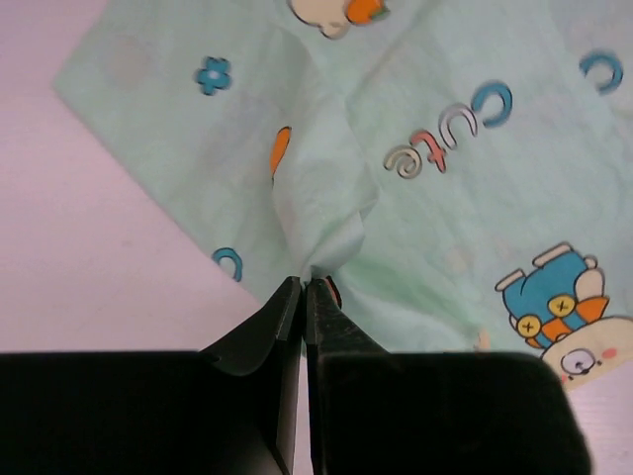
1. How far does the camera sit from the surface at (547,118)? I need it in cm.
24.7
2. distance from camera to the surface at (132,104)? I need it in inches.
10.9
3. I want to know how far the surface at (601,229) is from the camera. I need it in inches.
9.6
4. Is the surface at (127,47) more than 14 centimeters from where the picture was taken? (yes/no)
Yes.
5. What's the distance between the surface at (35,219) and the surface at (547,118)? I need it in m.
0.369
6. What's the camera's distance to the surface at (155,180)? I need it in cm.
27.7
